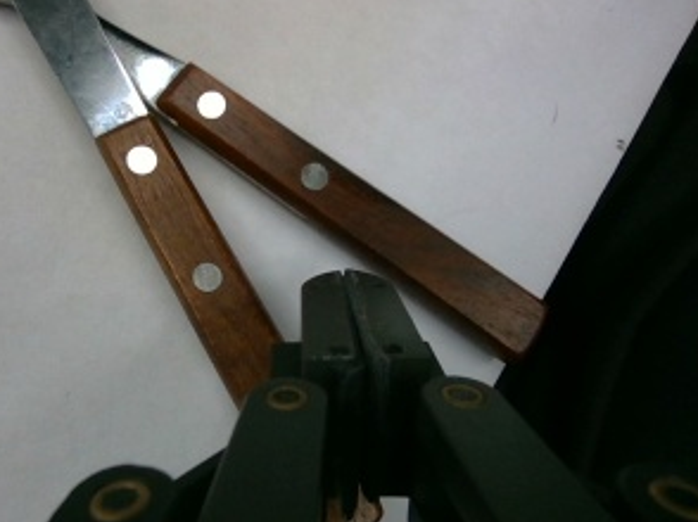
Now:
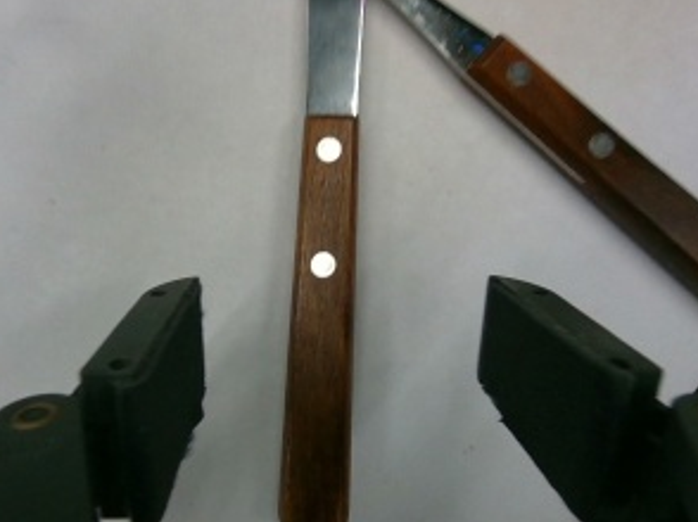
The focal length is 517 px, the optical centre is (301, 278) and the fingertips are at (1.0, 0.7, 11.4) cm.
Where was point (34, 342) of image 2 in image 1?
out of view
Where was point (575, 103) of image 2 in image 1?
[281, 131]
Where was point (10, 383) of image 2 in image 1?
out of view
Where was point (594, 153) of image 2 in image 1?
[308, 185]
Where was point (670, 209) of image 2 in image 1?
[399, 241]
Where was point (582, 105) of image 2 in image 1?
[290, 133]
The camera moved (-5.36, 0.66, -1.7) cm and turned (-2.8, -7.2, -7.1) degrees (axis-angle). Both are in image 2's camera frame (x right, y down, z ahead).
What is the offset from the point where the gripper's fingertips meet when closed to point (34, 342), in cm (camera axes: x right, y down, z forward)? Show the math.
Same point in image 1: out of view, so can't triangulate
Depth by eye: about 12.6 cm
Right of the camera = (x - centre x) * depth / focal length = (34 - 301) * 12.6 / 517 = -6.5 cm
Down from the camera = (y - centre y) * depth / focal length = (342 - 278) * 12.6 / 517 = 1.6 cm
From the fingertips = (right, down, depth) - fingertips = (-6.5, 1.6, 12.6) - (1.0, 0.7, 11.4) = (-7.5, 0.9, 1.2) cm
Is that point where the fingertips would close? no
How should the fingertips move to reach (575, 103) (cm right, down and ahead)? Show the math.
Same point in image 1: (281, 131)
Lens distortion: small
Corrected for the turn = (281, 131) rotated by (2.8, 7.2, 7.1) degrees = (366, 105)
Disparity in x = 366 - 575 = -209 px
Pixels from centre = 366 - 301 = 65 px
Depth = (focal length * move right - pixels from centre * move ahead) / disparity = (517 * (-5.36) - 65 * (-1.7)) / (-209) = (-2771.12 - (-110.5)) / (-209) = -2660.62 / (-209) = 12.7 cm
Right of the camera = (x - centre x) * depth / focal length = (575 - 301) * 12.7 / 517 = 6.7 cm
Down from the camera = (y - centre y) * depth / focal length = (103 - 278) * 12.7 / 517 = -4.3 cm
From the fingertips = (right, down, depth) - fingertips = (6.7, -4.3, 12.7) - (1.0, 0.7, 11.4) = (5.7, -5.0, 1.3) cm
Is that point where the fingertips would close? no
